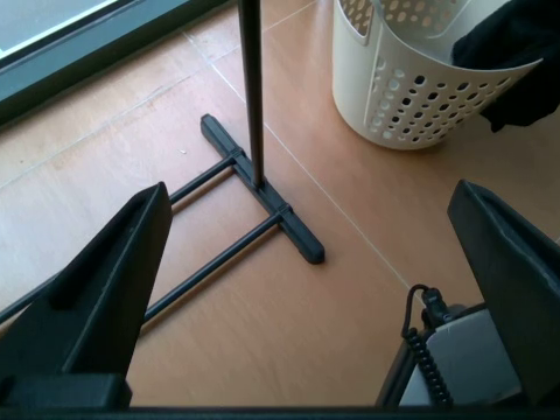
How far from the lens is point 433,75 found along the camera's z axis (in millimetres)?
586

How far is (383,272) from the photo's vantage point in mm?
712

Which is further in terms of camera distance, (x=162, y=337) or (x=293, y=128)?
(x=293, y=128)

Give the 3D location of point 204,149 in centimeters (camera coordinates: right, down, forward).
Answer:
(-16.8, -13.5, 85.5)

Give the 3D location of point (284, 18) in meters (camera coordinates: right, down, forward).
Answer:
(0.011, -0.536, 1.056)

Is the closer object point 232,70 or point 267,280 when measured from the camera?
point 267,280

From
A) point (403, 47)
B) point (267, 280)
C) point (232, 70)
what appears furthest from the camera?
point (232, 70)

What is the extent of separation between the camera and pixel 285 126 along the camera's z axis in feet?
2.89

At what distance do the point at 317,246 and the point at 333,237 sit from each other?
1.93 inches

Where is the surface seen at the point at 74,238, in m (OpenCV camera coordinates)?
(-0.412, 0.057, 0.763)

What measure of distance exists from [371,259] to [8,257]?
2.326 feet

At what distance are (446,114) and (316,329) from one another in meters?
0.45

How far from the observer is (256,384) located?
630 millimetres

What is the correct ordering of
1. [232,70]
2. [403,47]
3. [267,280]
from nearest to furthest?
[403,47]
[267,280]
[232,70]

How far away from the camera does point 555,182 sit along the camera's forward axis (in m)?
0.78

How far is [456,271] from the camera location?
0.71 metres

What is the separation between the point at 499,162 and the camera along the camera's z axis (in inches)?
32.35

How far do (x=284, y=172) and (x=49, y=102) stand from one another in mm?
550

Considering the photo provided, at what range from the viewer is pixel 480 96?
625 millimetres

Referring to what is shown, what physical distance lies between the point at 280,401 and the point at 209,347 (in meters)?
0.15

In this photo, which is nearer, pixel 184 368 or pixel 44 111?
pixel 184 368

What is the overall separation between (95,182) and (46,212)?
11.3cm

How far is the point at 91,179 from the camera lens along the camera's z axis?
81.9 cm
